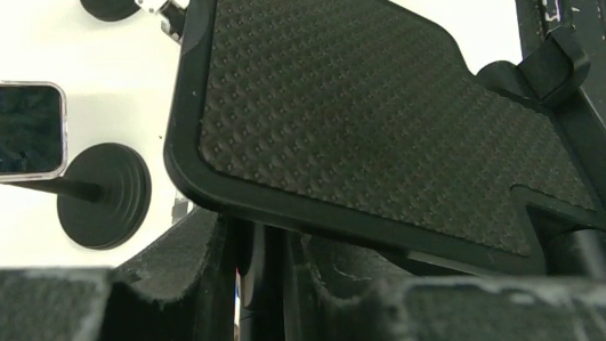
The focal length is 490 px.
hmm, the empty black phone stand at (x=347, y=118)... left of my hand or right?
right
